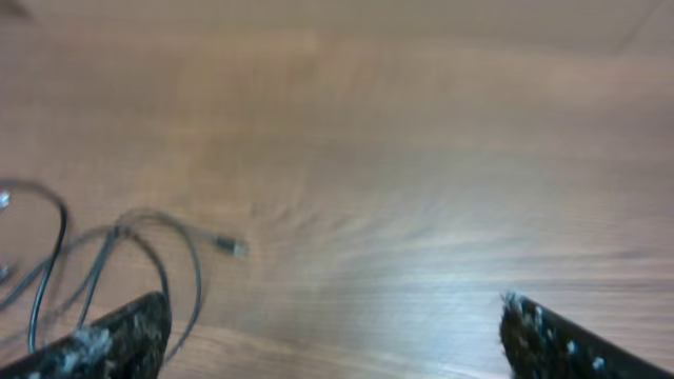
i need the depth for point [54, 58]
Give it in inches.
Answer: About 18.8 inches
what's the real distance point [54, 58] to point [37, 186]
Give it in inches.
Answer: About 8.2 inches
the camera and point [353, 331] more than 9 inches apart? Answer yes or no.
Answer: Yes
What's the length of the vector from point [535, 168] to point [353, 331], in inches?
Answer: About 9.8 inches
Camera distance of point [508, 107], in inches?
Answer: About 15.3 inches
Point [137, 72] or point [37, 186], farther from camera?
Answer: Point [137, 72]
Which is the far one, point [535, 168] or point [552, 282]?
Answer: Point [535, 168]
